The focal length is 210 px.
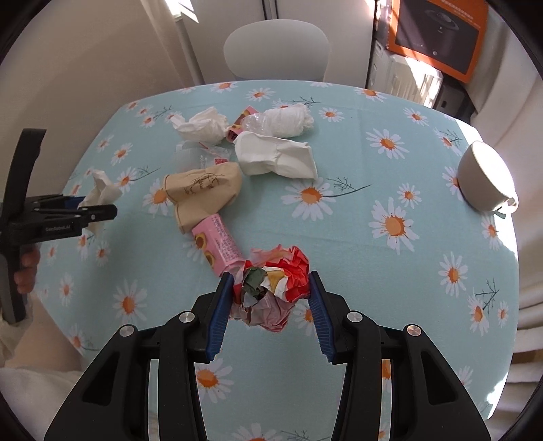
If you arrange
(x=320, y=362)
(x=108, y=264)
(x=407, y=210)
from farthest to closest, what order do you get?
(x=108, y=264) → (x=407, y=210) → (x=320, y=362)

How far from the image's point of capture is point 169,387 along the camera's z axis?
0.041 m

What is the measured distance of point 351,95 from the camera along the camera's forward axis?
1.024 ft

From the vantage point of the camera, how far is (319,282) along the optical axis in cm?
10.3

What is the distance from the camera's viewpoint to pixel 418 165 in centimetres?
23.4

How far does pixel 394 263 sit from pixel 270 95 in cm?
34.3

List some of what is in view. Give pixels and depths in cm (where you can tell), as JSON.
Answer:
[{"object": "orange box", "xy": [437, 30]}, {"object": "grey bowl", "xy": [485, 176]}, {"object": "white chair", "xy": [277, 51], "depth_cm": 56.2}]

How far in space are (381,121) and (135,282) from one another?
1.430 feet

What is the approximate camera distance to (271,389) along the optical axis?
6.15 inches

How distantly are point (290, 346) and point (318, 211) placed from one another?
144 millimetres

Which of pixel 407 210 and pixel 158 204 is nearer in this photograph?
pixel 407 210

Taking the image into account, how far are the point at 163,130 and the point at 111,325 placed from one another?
1.142ft

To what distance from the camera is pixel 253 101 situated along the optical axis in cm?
33.2

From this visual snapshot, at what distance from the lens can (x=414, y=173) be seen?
230mm

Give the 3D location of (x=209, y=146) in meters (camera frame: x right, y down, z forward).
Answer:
(-0.074, -0.104, 0.252)

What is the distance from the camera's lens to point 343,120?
0.930 feet

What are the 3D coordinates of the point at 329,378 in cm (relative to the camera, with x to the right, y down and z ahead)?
(6.0, 14.5, 15.4)

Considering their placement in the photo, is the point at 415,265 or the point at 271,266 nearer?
the point at 271,266
